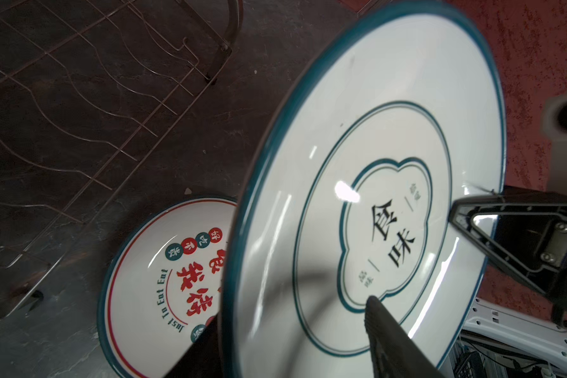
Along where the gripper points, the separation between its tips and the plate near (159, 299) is 9.6 cm.
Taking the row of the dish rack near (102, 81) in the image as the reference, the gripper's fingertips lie below it.
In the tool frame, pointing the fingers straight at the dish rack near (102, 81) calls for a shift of 23.1 cm to the left and 7.9 cm up.
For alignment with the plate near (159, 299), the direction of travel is left.
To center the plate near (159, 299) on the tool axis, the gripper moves 15.2 cm to the left and 11.8 cm down.
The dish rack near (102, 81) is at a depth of 25.2 cm.
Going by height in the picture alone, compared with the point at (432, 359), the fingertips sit higher.
